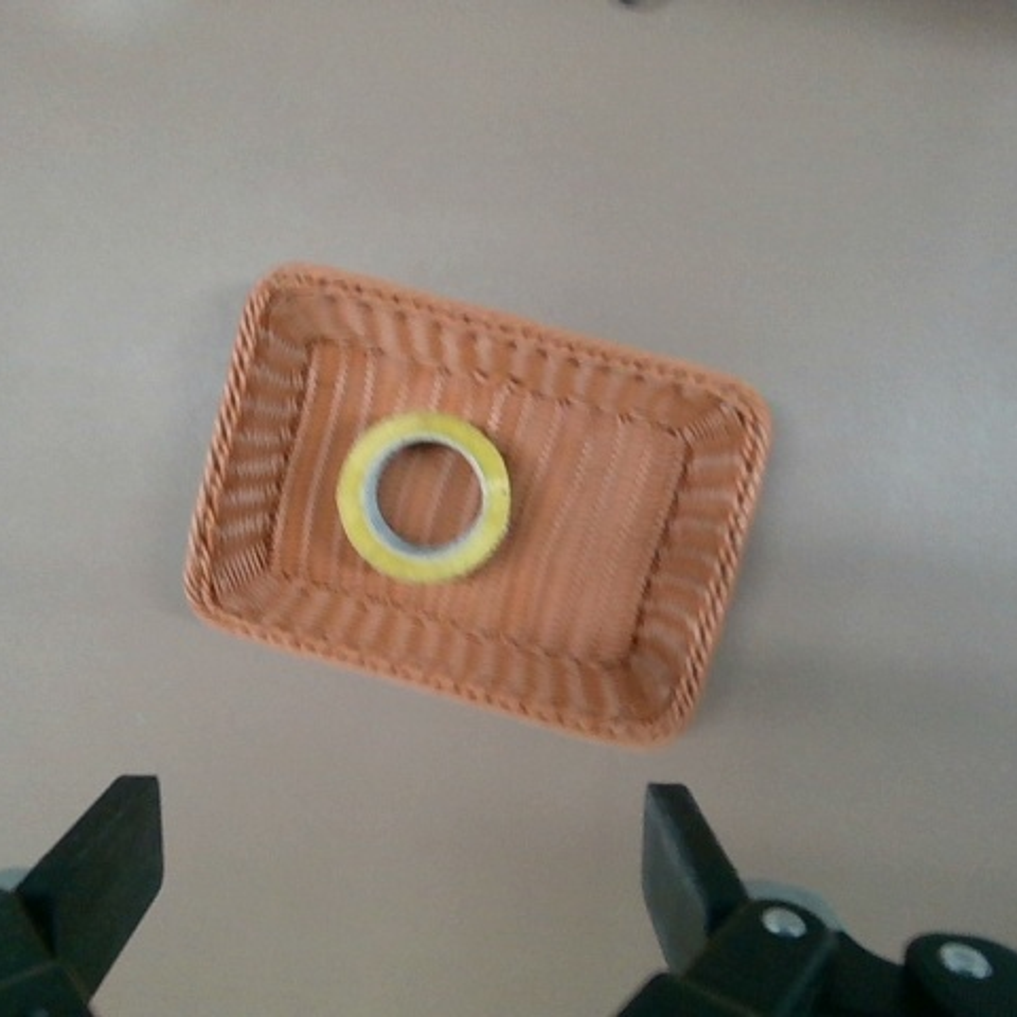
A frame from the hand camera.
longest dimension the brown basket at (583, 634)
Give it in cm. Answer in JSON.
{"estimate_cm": 34.5}
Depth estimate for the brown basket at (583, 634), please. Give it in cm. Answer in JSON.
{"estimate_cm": 59.0}
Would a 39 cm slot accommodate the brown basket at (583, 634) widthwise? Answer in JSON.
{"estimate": true}
